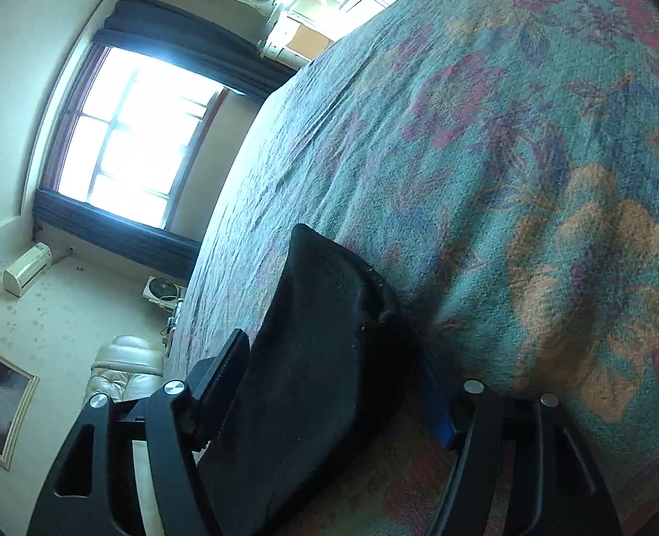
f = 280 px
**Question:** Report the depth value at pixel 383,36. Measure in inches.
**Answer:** 10.1 in.

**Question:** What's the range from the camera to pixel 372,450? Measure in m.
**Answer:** 0.119 m.

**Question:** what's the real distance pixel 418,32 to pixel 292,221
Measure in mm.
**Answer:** 245 mm.

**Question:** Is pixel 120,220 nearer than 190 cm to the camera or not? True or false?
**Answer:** False.

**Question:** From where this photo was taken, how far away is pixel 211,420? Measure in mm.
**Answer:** 72 mm.

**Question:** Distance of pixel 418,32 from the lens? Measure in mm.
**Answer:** 190 mm.

